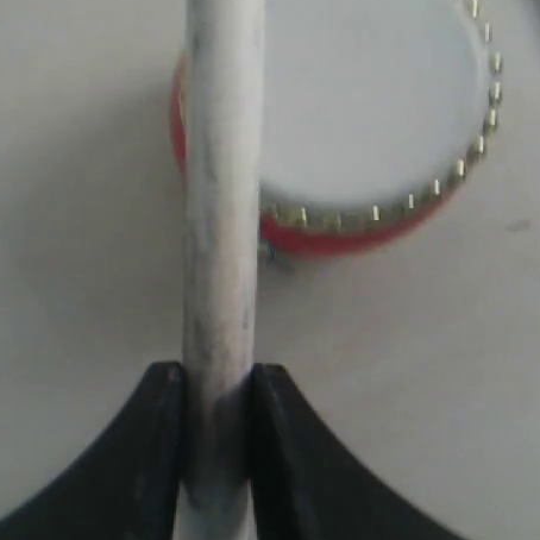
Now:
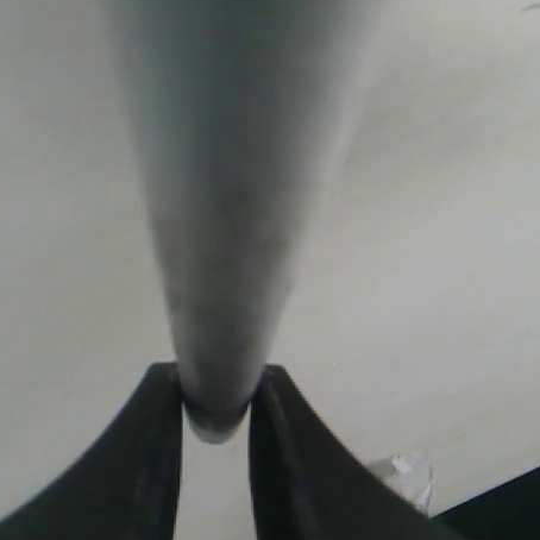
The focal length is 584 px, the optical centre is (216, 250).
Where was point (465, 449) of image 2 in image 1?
out of view
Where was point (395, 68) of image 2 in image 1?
[386, 283]
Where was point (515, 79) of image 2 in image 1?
[503, 292]
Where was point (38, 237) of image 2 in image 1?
[37, 470]
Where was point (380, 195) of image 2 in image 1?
[382, 410]
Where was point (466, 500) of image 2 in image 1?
out of view
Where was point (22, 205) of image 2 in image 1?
[20, 438]
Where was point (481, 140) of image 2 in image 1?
[476, 352]
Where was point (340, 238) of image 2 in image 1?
hidden
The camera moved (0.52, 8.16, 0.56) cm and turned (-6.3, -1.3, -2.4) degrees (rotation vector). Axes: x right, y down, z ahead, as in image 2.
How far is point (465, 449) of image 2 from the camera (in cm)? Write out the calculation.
In image 1: out of view, so can't triangulate
Estimated depth ≈ 31.6 cm
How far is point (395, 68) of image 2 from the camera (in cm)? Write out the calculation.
In image 1: (386, 283)
Lens distortion: small
Without the rotation = (386, 283) rotated by (6.3, 1.3, 2.4) degrees = (400, 226)
Disparity in y = 226 - 68 = 158 px
Pixels from centre = 226 - 250 = -24 px
Depth = (focal length · move down - pixels from centre · move ahead) / disparity = (584 · 8.16 - (-24) · 0.56) / 158 = (4765.44 - (-13.44)) / 158 = 4778.88 / 158 = 30.2 cm
